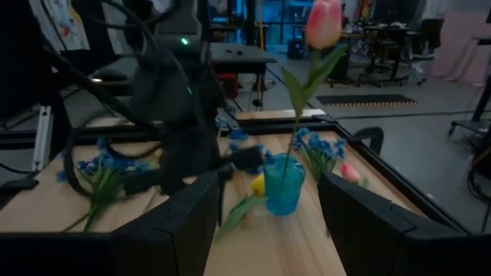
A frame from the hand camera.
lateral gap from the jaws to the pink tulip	5.8 cm to the right
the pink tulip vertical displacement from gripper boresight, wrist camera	7.5 cm up
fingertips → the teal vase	29.4 cm
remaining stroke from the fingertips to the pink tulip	15.1 cm
